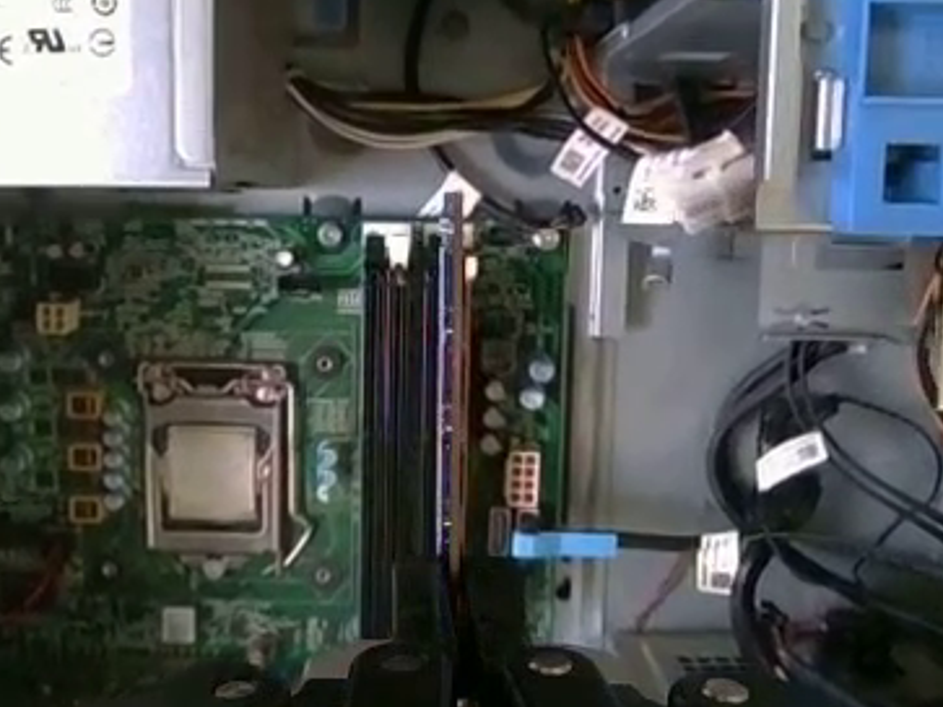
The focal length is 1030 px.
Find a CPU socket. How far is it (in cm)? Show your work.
Position in the image: (214, 419)
Edge pixels: (215, 364), (219, 553)
Span in the image = sqrt((219 - 215)^2 + (553 - 364)^2) = 189 px
Actual span ≈ 6.6 cm
Depth = focal length * actual span / span in the image = 1030 * 6.6 / 189 = 36.0 cm
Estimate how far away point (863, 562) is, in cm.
36.0
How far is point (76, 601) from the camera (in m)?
0.362
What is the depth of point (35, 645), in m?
0.365
